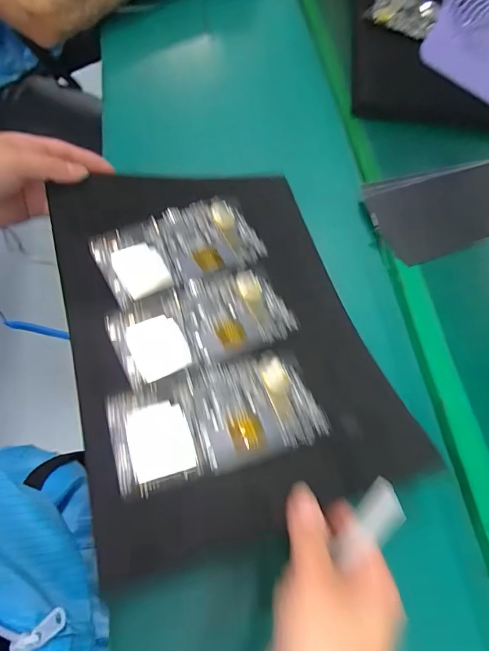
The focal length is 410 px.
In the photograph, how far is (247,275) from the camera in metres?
0.389

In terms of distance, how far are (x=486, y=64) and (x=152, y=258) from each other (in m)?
0.439

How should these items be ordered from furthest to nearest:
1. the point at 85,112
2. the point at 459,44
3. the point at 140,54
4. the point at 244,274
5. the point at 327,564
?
the point at 85,112 → the point at 140,54 → the point at 459,44 → the point at 244,274 → the point at 327,564

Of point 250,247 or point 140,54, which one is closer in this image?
point 250,247

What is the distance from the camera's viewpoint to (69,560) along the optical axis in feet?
0.908

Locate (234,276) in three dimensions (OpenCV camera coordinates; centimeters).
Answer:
(-1.0, -4.6, 38.4)

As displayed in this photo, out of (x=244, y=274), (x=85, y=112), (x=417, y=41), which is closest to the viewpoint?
(x=244, y=274)

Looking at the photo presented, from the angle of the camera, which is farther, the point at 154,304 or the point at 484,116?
the point at 484,116

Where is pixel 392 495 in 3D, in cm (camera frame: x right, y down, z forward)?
(9.0, 10.3, 24.8)

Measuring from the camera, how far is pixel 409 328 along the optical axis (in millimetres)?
414

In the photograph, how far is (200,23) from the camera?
58.8 centimetres

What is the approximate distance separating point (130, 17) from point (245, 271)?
43.5 cm

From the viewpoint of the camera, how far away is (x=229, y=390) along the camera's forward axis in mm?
322

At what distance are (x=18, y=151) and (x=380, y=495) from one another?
1.208 feet

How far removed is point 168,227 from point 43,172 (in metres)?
0.111

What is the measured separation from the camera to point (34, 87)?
72.5 cm

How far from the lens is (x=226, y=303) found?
0.368m

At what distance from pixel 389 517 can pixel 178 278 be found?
0.814 feet

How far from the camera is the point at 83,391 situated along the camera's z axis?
0.308 m

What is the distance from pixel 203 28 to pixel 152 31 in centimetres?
7.3

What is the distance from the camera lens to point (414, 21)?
1.732 ft

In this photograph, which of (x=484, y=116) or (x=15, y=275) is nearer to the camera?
(x=484, y=116)

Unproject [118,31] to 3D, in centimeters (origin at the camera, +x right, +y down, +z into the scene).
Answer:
(-17.3, -40.6, 56.2)
